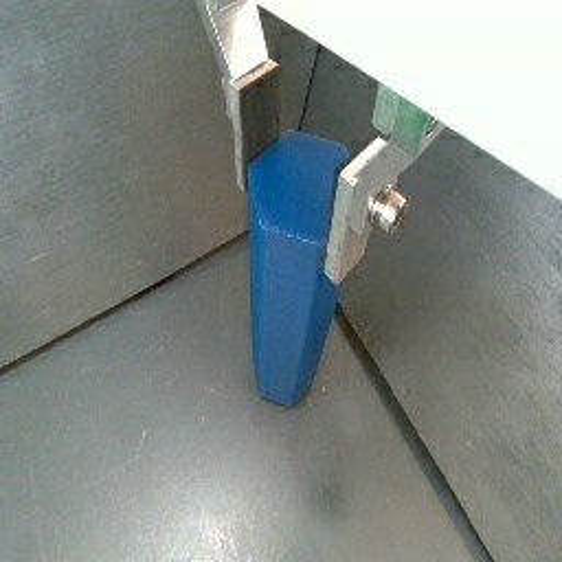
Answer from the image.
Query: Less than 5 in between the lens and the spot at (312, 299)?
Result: No.
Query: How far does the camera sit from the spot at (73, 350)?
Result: Its depth is about 283 mm.
